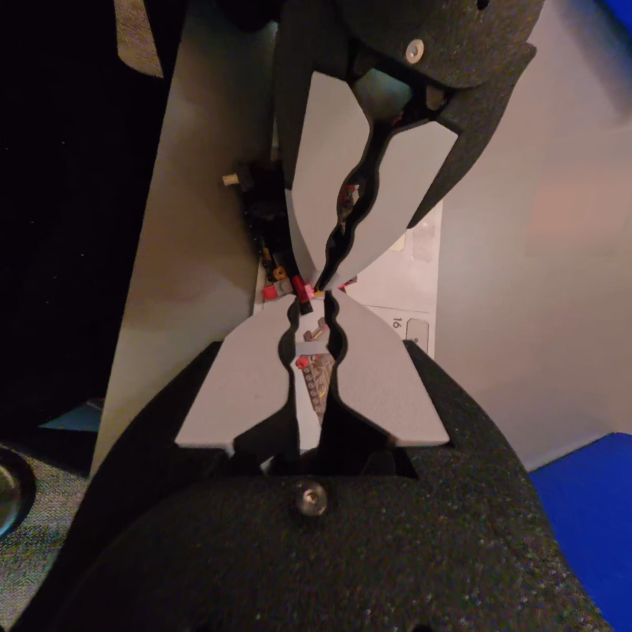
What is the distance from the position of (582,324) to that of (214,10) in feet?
1.178

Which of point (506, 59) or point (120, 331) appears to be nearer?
point (506, 59)

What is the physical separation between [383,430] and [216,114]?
20.4cm

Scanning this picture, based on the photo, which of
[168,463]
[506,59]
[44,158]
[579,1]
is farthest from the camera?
[579,1]

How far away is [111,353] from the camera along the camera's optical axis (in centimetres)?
20.6

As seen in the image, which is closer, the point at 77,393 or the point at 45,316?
the point at 45,316

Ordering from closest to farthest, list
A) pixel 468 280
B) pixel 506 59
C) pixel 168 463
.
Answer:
1. pixel 168 463
2. pixel 506 59
3. pixel 468 280

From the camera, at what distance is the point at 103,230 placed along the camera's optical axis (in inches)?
6.28

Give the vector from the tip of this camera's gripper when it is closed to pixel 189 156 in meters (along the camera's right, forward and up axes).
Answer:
(-0.077, 0.019, 0.089)

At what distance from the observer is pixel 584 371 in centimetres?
22.0

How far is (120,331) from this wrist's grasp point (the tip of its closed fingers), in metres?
0.110

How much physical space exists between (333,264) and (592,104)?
0.311 m

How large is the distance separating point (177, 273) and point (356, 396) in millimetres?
134

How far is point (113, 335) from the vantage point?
0.644 feet

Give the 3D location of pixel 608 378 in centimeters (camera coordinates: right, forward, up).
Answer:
(24.8, 22.5, -5.3)

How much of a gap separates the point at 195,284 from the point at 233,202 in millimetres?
57

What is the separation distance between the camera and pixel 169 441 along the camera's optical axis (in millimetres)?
64

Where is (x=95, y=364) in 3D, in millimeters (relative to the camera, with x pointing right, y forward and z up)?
(-170, 205, -38)

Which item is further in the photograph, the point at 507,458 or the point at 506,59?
the point at 506,59

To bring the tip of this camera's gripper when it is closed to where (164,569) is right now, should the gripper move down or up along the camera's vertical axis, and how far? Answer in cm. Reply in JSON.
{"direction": "down", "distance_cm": 4.9}

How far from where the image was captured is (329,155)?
10.8 centimetres

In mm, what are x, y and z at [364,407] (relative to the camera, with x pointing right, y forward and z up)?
(13, 71, -25)

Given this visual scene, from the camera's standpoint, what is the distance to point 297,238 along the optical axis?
12.9 centimetres

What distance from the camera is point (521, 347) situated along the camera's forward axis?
0.208m

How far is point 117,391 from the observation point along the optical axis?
5.78 inches

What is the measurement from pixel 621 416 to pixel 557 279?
13.0 cm

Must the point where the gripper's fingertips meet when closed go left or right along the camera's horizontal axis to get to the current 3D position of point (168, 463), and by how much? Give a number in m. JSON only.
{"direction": "left", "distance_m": 0.032}
